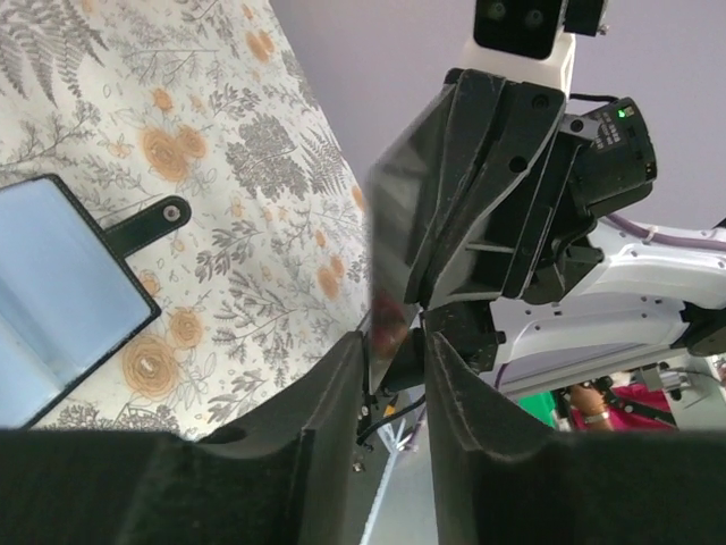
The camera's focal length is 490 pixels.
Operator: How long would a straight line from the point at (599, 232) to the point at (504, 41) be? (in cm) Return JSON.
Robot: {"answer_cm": 20.6}
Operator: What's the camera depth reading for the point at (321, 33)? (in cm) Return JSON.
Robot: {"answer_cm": 73.2}
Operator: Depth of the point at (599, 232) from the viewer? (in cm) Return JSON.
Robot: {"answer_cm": 38.0}
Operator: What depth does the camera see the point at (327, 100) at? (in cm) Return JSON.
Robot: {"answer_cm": 76.6}
